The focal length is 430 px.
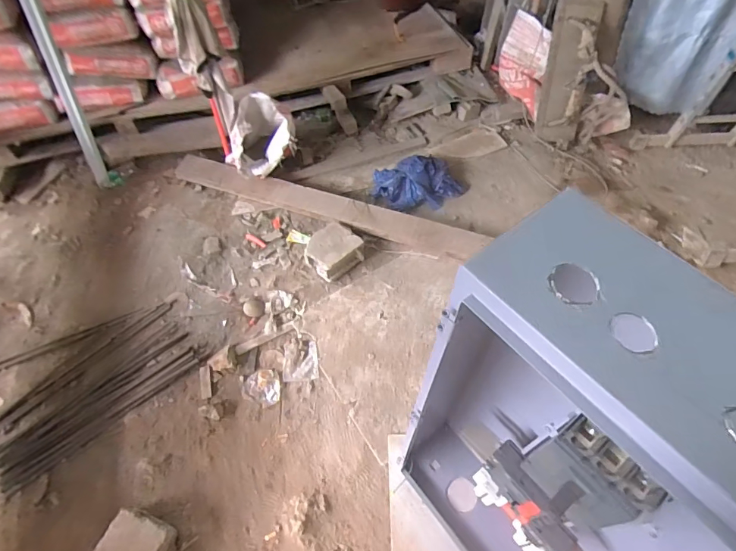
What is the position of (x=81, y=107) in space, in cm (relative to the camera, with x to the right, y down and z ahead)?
(-141.6, -83.0, 211.2)

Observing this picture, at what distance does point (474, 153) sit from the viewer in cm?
206.9

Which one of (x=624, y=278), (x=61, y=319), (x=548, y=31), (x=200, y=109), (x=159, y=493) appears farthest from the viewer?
(x=200, y=109)

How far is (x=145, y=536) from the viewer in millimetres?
1173

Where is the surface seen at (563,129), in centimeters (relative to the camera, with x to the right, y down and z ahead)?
(96.2, -71.8, 210.2)

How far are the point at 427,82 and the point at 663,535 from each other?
2.176m

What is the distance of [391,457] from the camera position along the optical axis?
1.320m

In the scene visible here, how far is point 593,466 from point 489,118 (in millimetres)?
1887

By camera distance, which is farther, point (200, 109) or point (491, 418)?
point (200, 109)

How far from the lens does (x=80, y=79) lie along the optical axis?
2083 mm

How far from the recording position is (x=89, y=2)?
1930mm

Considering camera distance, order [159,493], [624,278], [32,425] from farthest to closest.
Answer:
[32,425], [159,493], [624,278]

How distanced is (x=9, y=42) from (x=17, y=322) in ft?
4.110

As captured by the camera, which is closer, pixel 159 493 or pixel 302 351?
pixel 159 493

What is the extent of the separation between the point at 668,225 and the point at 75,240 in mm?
2675

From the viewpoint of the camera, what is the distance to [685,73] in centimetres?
215.2

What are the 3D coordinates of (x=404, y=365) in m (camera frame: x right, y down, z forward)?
(0.126, 0.311, 1.482)

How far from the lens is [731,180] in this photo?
2095 millimetres

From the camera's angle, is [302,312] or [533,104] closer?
[302,312]

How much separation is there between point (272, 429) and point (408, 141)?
4.910 ft

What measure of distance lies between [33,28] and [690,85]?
3140 mm

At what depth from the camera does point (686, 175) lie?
2107 millimetres

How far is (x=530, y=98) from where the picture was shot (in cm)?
213.6
